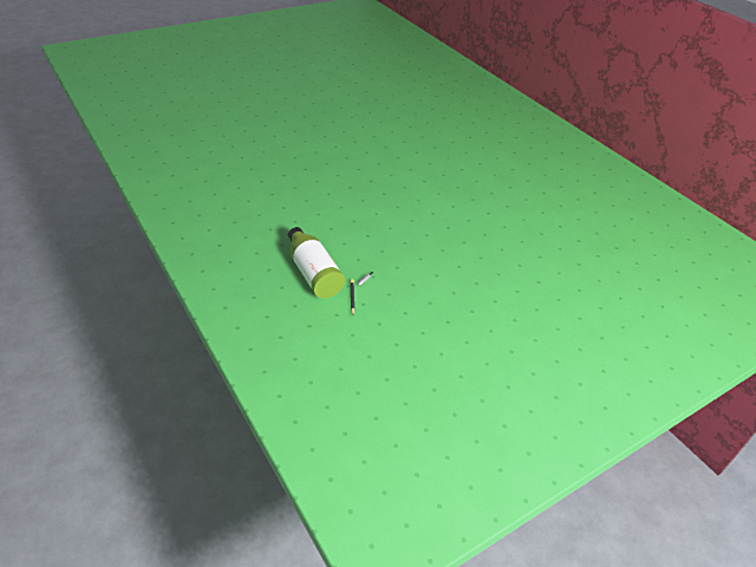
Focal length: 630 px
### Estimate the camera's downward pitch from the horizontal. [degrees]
43

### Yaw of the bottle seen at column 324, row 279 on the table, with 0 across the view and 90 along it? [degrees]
62

